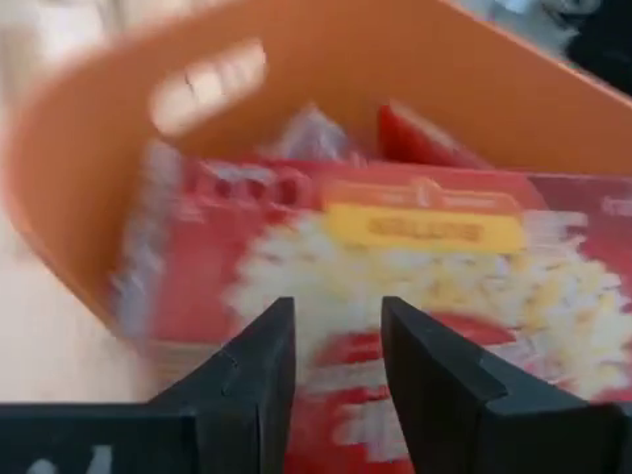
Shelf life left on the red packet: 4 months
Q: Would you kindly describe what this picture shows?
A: A blurry close-up shows a dark two-fingered gripper at a red packet with a yellow label and pale yellow food pictured on it, with an orange container behind it.
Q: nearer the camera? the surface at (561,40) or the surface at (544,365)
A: the surface at (544,365)
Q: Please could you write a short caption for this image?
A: A dark gripper reaches for a red packet by an orange bin.
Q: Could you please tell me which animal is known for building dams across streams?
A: The beaver.
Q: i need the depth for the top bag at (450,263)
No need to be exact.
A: 13 cm
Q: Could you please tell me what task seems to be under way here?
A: A gripper seems to be picking up a red packet from, or placing it into, an orange container.
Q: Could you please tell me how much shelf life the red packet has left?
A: The red packet has 4 months of shelf life left.
